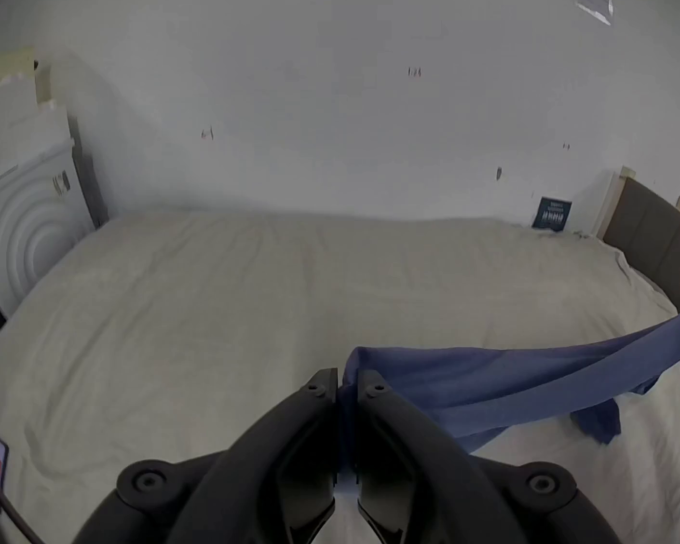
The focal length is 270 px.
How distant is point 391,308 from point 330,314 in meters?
0.12

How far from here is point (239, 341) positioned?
444 millimetres

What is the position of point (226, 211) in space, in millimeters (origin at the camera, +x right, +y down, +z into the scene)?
(-395, -203, 881)

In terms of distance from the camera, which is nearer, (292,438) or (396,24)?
(292,438)

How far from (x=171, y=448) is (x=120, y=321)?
301 mm

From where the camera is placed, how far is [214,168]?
0.82 meters

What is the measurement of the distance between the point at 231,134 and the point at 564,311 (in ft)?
3.44

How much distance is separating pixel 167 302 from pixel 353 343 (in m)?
0.39

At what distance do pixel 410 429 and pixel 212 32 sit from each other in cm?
96.8

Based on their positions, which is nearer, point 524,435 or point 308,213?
point 524,435

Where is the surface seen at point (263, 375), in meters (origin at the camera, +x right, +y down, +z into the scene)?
(-0.118, 0.161, 0.396)

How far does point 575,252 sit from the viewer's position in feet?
2.31

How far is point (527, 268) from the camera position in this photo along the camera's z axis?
0.63 m

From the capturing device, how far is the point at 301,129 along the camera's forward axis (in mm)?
736

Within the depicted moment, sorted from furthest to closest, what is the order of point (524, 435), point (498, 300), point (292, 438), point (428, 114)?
1. point (428, 114)
2. point (498, 300)
3. point (524, 435)
4. point (292, 438)

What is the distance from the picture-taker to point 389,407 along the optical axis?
0.266ft

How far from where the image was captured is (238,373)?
0.40 m

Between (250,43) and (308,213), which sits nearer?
(250,43)

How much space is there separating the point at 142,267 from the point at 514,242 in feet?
3.49

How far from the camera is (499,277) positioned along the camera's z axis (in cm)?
60.2

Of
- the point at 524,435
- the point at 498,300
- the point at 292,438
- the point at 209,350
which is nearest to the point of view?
the point at 292,438

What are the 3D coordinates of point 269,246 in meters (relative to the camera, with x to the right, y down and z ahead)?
(-0.182, -0.065, 0.687)

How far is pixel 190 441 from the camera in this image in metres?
0.30
